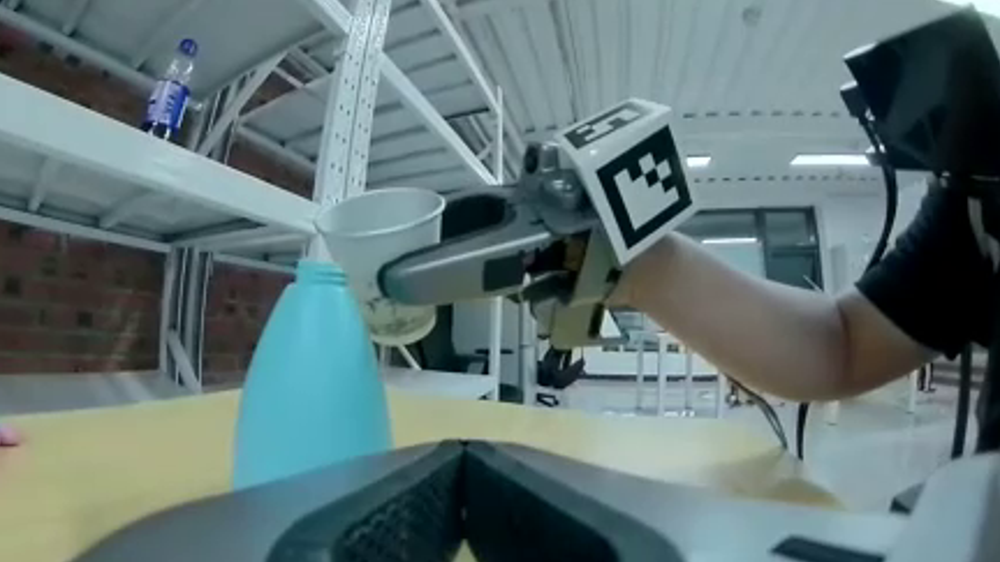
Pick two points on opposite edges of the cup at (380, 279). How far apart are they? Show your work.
Physical size ≈ 10.3 cm
Opposite edges: (380, 190), (380, 343)
Size in the image = 343 - 190 = 153 px
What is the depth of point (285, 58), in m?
1.153
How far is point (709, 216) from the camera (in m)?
4.482
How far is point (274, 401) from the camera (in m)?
0.129
